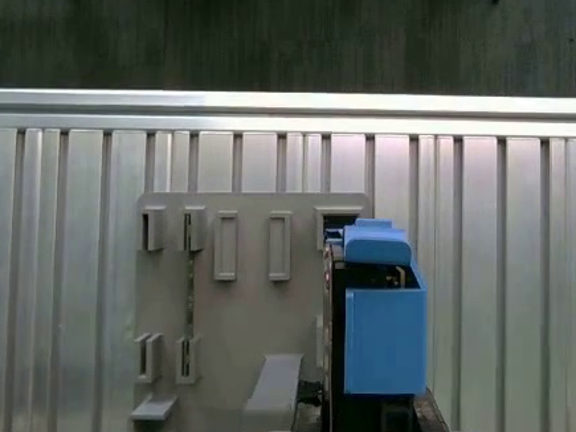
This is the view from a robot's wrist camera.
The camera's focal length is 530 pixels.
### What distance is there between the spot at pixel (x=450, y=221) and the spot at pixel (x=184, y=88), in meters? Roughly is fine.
I'd say 0.99m.

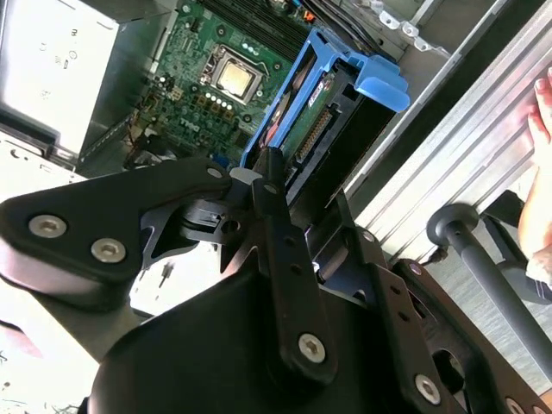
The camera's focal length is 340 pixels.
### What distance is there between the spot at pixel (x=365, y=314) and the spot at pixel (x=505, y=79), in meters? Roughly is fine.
I'd say 0.47m.

